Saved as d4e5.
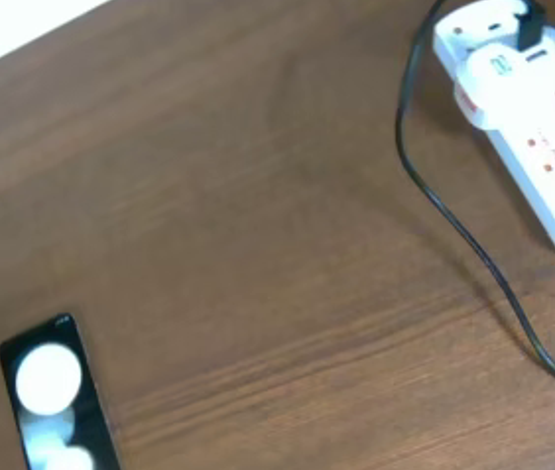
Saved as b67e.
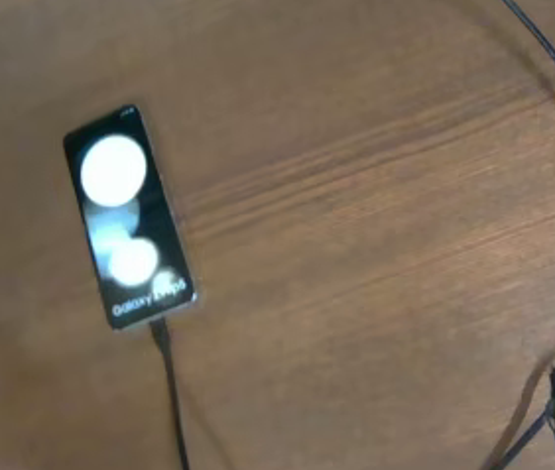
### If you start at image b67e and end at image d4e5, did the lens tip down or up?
Up.

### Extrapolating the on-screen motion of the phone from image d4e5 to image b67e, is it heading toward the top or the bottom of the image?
The top.

